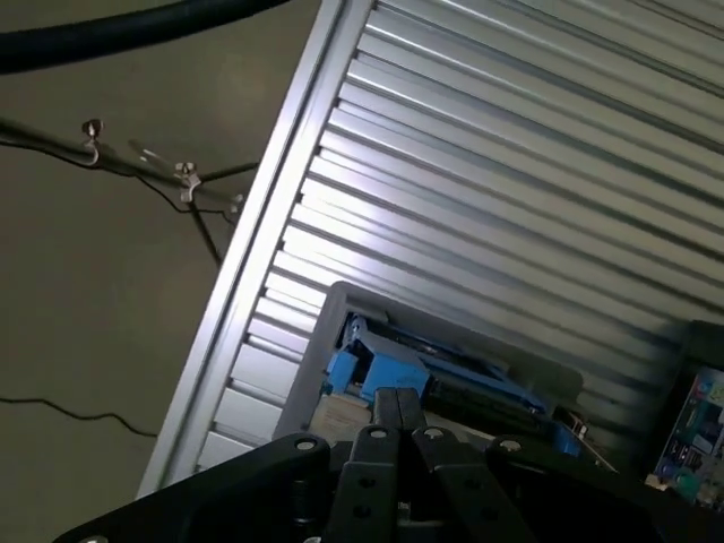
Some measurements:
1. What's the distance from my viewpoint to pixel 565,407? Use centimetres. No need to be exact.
That's 32 cm.
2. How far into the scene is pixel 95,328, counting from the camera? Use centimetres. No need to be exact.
It's 124 cm away.
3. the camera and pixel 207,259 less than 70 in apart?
yes
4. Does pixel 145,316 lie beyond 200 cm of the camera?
no
